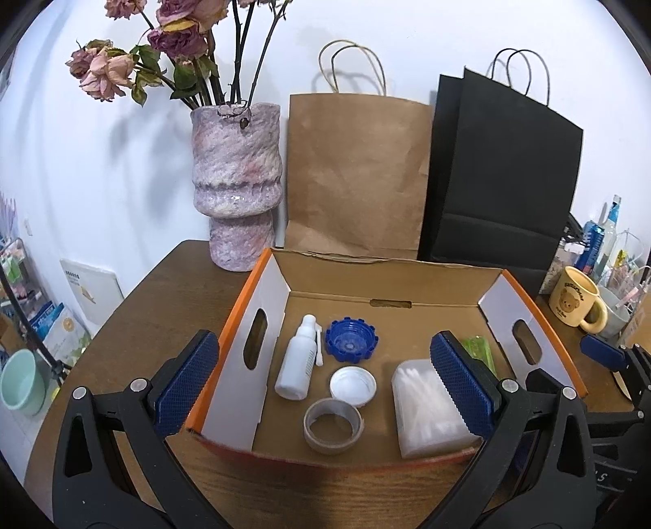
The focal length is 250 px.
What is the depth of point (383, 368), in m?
0.233
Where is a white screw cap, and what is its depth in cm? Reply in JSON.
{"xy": [351, 385], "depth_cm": 19.8}
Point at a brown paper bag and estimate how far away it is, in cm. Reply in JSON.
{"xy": [358, 174], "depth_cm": 32.3}
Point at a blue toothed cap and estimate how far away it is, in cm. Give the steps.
Position in the image: (351, 339)
Edge pixels: (324, 336), (376, 344)
Size in the image = √((376 − 324)² + (344 − 336)²) = 53 px
Actual size ≈ 5.3 cm
Depth = focal length × actual size ÷ size in the image = 250 × 5.3 ÷ 53 = 25.0 cm
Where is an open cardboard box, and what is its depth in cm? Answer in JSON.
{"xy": [390, 280], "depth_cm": 30.7}
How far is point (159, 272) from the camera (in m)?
0.342
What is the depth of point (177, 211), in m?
0.438
